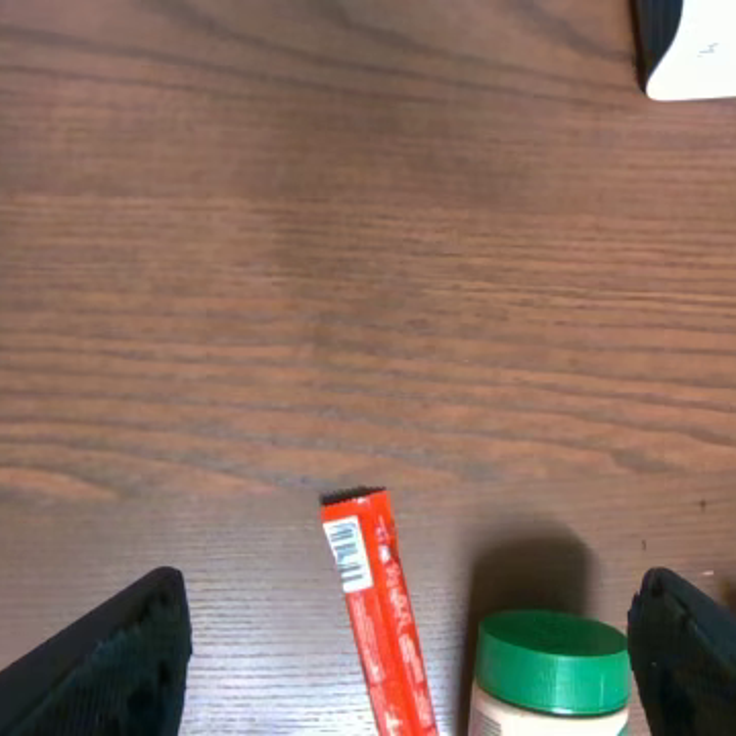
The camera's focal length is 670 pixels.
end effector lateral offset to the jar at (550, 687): 57 millimeters to the right
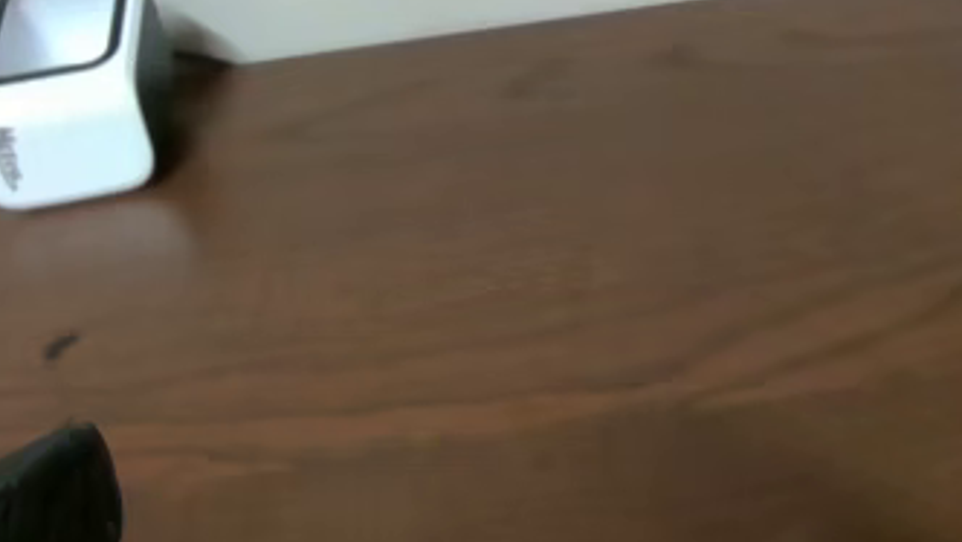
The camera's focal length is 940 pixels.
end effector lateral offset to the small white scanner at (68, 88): 251 millimeters to the left
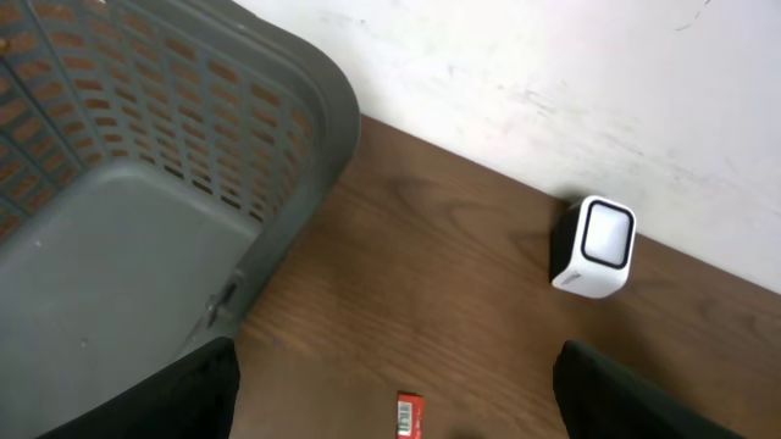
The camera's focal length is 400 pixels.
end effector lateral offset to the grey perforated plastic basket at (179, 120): 207 millimeters to the left
